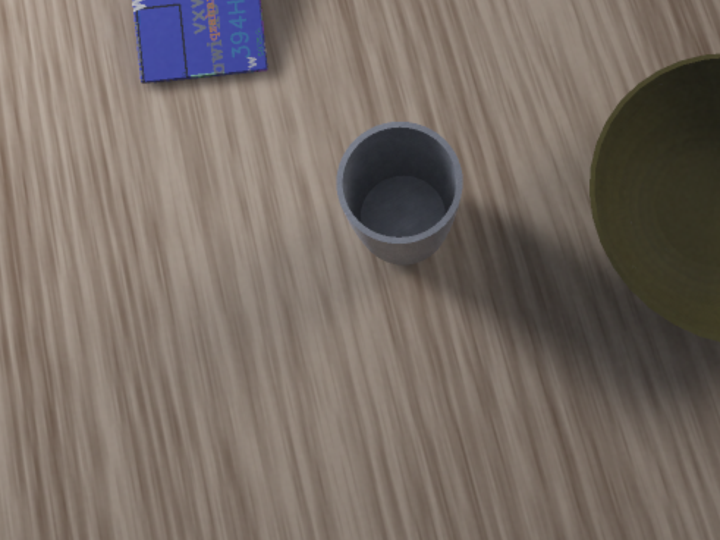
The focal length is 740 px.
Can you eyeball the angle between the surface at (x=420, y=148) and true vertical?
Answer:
~1°
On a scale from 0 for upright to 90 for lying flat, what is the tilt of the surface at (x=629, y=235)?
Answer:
~53°
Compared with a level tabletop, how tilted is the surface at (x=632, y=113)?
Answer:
~57°
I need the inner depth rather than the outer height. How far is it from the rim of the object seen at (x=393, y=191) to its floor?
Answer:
~8 centimeters
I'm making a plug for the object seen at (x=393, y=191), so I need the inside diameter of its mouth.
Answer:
~6 centimeters
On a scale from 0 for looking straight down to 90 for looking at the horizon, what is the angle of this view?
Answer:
~10°
